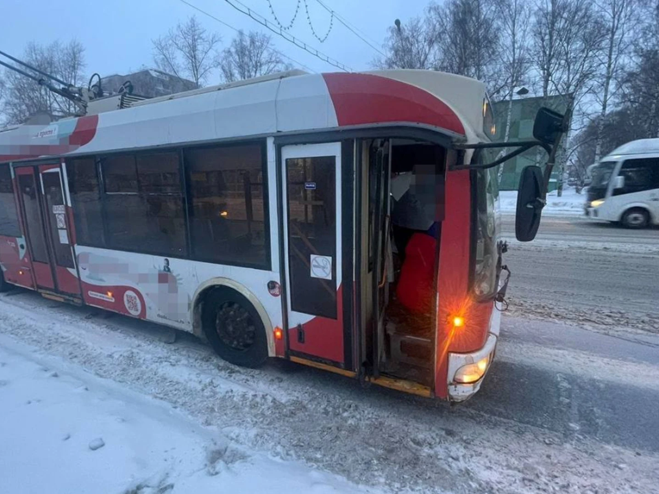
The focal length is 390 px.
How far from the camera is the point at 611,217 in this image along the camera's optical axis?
15423 millimetres

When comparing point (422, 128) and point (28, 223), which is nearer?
point (422, 128)

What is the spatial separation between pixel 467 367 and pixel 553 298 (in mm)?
4427

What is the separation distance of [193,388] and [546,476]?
3102 mm

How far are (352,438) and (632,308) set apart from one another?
538 centimetres

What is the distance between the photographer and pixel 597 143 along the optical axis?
3189 cm

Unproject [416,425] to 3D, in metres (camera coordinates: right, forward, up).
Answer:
(0.74, 3.46, -1.54)

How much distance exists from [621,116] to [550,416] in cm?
3265

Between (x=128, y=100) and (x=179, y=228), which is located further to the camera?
(x=128, y=100)

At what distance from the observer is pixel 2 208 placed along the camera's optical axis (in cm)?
647

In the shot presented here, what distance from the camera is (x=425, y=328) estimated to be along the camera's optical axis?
3789 millimetres

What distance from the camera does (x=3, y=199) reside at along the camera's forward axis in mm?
6360

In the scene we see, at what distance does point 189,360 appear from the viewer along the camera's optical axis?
4.55 metres

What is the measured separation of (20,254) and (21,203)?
0.99 meters

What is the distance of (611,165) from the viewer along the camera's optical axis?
15506 mm

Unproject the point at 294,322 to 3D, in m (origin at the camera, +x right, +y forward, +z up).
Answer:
(-0.35, 3.81, -0.74)

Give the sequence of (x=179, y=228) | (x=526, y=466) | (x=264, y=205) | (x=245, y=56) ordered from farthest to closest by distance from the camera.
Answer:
1. (x=245, y=56)
2. (x=179, y=228)
3. (x=264, y=205)
4. (x=526, y=466)

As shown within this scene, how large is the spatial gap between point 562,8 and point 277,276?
33.4 metres

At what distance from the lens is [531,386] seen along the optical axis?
4.09m

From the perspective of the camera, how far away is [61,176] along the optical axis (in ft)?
17.5

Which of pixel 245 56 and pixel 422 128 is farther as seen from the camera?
pixel 245 56

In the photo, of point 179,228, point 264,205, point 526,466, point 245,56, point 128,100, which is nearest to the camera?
point 526,466

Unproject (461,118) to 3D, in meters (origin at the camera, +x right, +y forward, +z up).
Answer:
(1.02, 3.16, 1.01)
